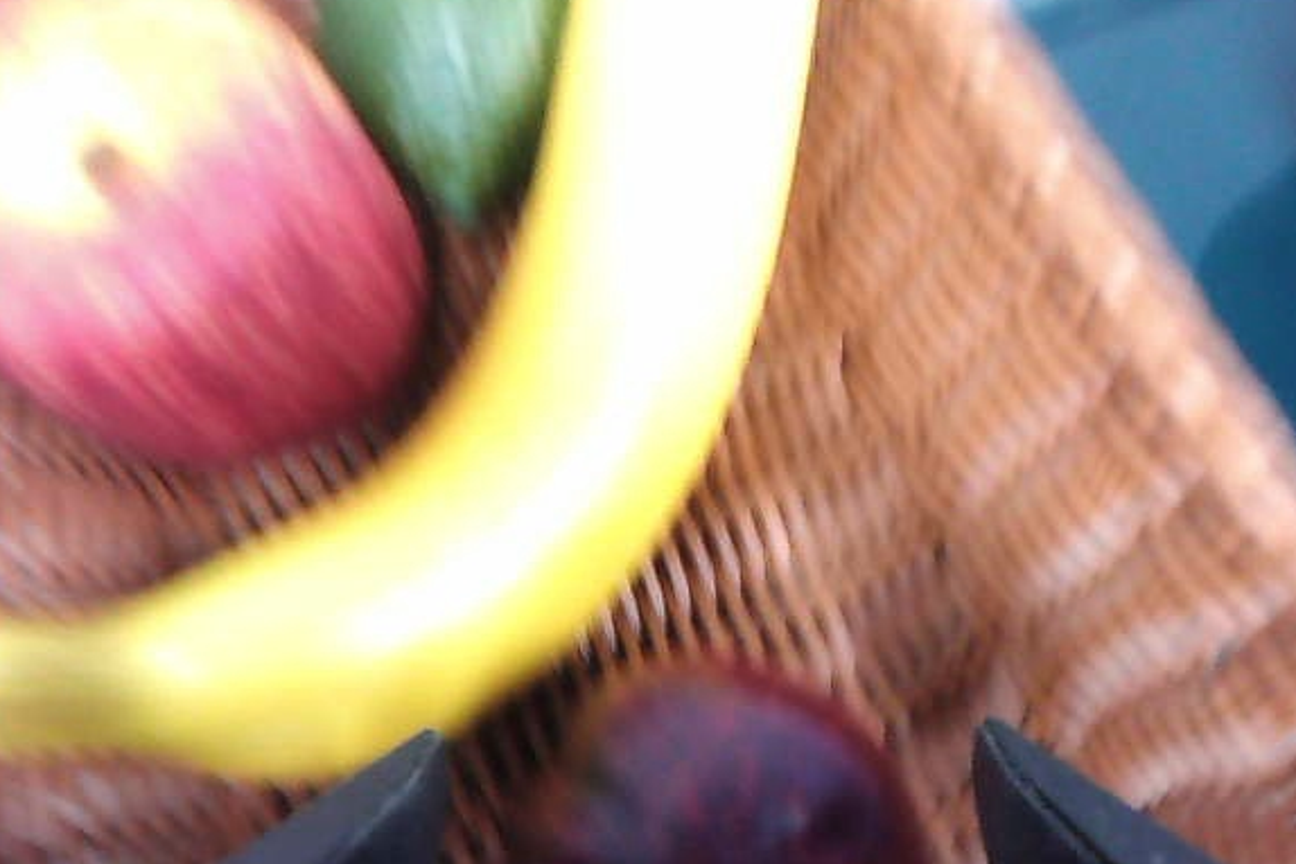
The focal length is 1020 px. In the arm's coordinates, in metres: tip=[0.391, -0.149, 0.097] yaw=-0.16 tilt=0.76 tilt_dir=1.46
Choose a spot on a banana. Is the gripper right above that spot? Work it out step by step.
Banana: at (378, 619)
Spot straight below the gripper: (724, 759)
Gap right in the image ~ -0.048 m
Gap up in the image ~ 0.022 m
Image right, in the arm's axes = (cos(yaw), sin(yaw)) = (cos(-0.16), sin(-0.16)) = (0.987, -0.159)
Image up, in the arm's axes = (-sin(yaw), cos(yaw)) = (0.159, 0.987)
Move = gap right * image right + gap up * image up = -0.048 * (0.987, -0.159) + 0.022 * (0.159, 0.987) = (-0.044, 0.029) m
Goal = tip + move = (0.391, -0.149) + (-0.044, 0.029) = (0.347, -0.120) m
Distance to move = sqrt((-0.044)**2 + 0.029**2) = 0.053 m
Lined up (within 0.02 m)? 0.053 >= 0.02, so no
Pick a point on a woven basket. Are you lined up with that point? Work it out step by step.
Woven basket: at (1005, 490)
Spot straight below the gripper: (724, 759)
Gap right in the image ~ 0.048 m
Gap up in the image ~ 0.051 m
Image right, in the arm's axes = (cos(yaw), sin(yaw)) = (cos(-0.16), sin(-0.16)) = (0.987, -0.159)
Image up, in the arm's axes = (-sin(yaw), cos(yaw)) = (0.159, 0.987)
Move = gap right * image right + gap up * image up = 0.048 * (0.987, -0.159) + 0.051 * (0.159, 0.987) = (0.055, 0.043) m
Goal = tip + move = (0.391, -0.149) + (0.055, 0.043) = (0.446, -0.106) m
Distance to move = sqrt(0.055**2 + 0.043**2) = 0.070 m
Lined up (within 0.02 m)? 0.070 >= 0.02, so no
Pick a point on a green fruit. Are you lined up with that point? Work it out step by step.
Green fruit: at (439, 50)
Spot straight below the gripper: (724, 759)
Gap right in the image ~ -0.046 m
Gap up in the image ~ 0.118 m
Image right, in the arm's axes = (cos(yaw), sin(yaw)) = (cos(-0.16), sin(-0.16)) = (0.987, -0.159)
Image up, in the arm's axes = (-sin(yaw), cos(yaw)) = (0.159, 0.987)
Move = gap right * image right + gap up * image up = -0.046 * (0.987, -0.159) + 0.118 * (0.159, 0.987) = (-0.027, 0.124) m
Goal = tip + move = (0.391, -0.149) + (-0.027, 0.124) = (0.364, -0.025) m
Distance to move = sqrt((-0.027)**2 + 0.124**2) = 0.127 m
Lined up (within 0.02 m)? 0.127 >= 0.02, so no
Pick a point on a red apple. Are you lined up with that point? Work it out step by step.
Red apple: at (204, 271)
Spot straight below the gripper: (724, 759)
Gap right in the image ~ -0.072 m
Gap up in the image ~ 0.067 m
Image right, in the arm's axes = (cos(yaw), sin(yaw)) = (cos(-0.16), sin(-0.16)) = (0.987, -0.159)
Image up, in the arm's axes = (-sin(yaw), cos(yaw)) = (0.159, 0.987)
Move = gap right * image right + gap up * image up = -0.072 * (0.987, -0.159) + 0.067 * (0.159, 0.987) = (-0.060, 0.078) m
Goal = tip + move = (0.391, -0.149) + (-0.060, 0.078) = (0.331, -0.071) m
Distance to move = sqrt((-0.060)**2 + 0.078**2) = 0.098 m
Lined up (within 0.02 m)? 0.098 >= 0.02, so no
